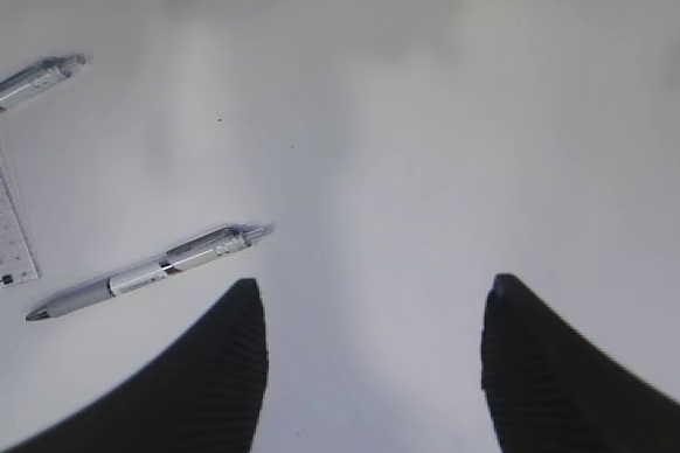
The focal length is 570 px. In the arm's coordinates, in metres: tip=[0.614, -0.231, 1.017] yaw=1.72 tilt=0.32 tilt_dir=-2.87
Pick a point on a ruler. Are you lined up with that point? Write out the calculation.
Ruler: at (19, 270)
Where the gripper would land: (378, 172)
Gap right in the picture: about -0.215 m
Gap up in the picture: about -0.059 m
Picture right, in the arm's axes = (cos(yaw), sin(yaw)) = (cos(1.72), sin(1.72)) = (-0.149, 0.989)
Picture up, in the arm's axes = (-sin(yaw), cos(yaw)) = (-0.989, -0.149)
Move = gap right * picture right + gap up * picture up = -0.215 * (-0.149, 0.989) + (-0.059) * (-0.989, -0.149) = (0.090, -0.204) m
Goal = tip + move = (0.614, -0.231) + (0.090, -0.204) = (0.704, -0.435) m
Length of the move = sqrt(0.090^2 + (-0.204)^2) = 0.223 m
Lined up (within 0.02 m)? 0.223 >= 0.02, so no
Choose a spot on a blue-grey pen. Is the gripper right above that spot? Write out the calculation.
Blue-grey pen: at (227, 241)
Where the gripper would land: (378, 172)
Gap right in the picture: about -0.089 m
Gap up in the picture: about -0.039 m
Picture right, in the arm's axes = (cos(yaw), sin(yaw)) = (cos(1.72), sin(1.72)) = (-0.149, 0.989)
Picture up, in the arm's axes = (-sin(yaw), cos(yaw)) = (-0.989, -0.149)
Move = gap right * picture right + gap up * picture up = -0.089 * (-0.149, 0.989) + (-0.039) * (-0.989, -0.149) = (0.052, -0.082) m
Goal = tip + move = (0.614, -0.231) + (0.052, -0.082) = (0.666, -0.313) m
Length of the move = sqrt(0.052^2 + (-0.082)^2) = 0.097 m
Lined up (within 0.02 m)? 0.097 >= 0.02, so no
